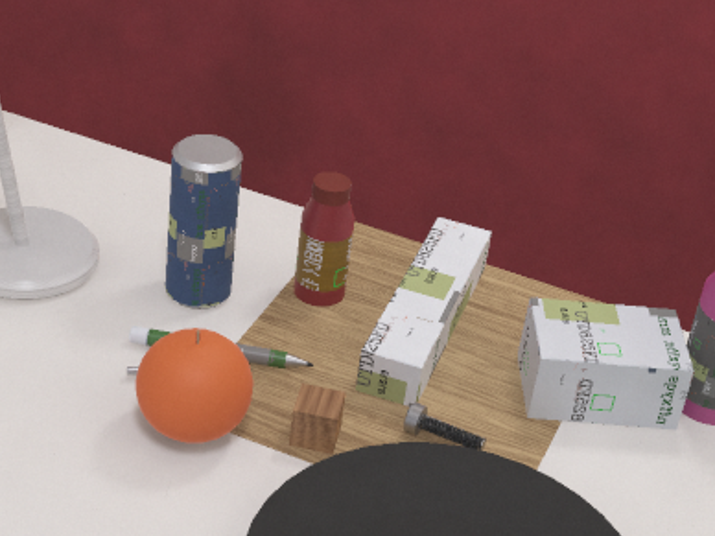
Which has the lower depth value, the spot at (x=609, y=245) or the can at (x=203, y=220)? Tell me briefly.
Looks like the can at (x=203, y=220).
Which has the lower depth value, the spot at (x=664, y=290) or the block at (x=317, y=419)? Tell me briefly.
Looks like the block at (x=317, y=419).
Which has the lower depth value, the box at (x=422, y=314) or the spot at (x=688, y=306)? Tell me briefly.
Looks like the box at (x=422, y=314).
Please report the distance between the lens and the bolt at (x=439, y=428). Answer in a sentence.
The bolt at (x=439, y=428) sits about 3.8 ft away.
